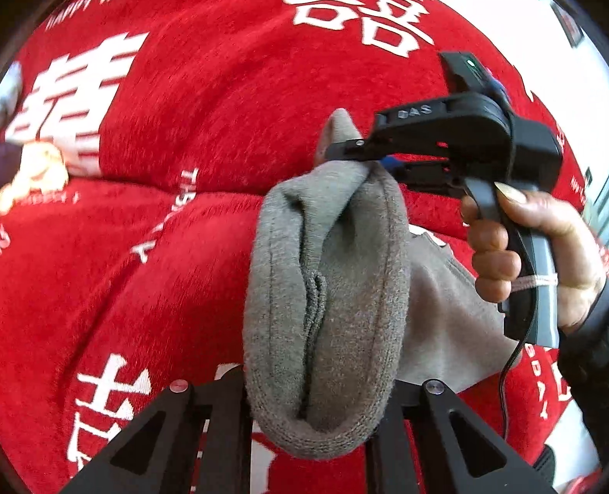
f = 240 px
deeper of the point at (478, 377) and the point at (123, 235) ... The point at (123, 235).
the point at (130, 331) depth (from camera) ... 0.165 metres.
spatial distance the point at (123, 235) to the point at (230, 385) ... 0.287 metres.
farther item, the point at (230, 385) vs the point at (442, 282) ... The point at (442, 282).
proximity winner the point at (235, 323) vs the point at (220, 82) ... The point at (235, 323).
